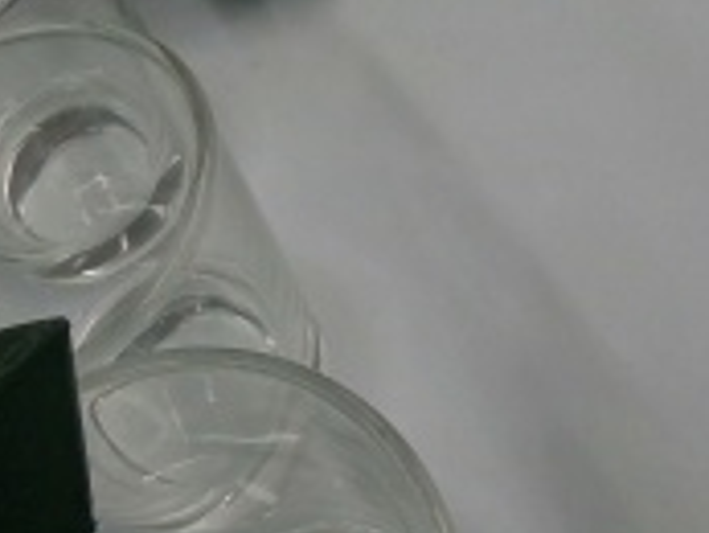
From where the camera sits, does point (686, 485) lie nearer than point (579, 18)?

yes

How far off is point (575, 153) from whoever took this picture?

8.7 inches

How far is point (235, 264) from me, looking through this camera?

9.1 inches

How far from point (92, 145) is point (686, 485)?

6.9 inches

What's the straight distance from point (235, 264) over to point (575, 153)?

3.5 inches

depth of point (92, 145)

9.9 inches

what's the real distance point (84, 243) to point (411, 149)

3.5 inches

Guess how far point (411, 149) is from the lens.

9.2 inches

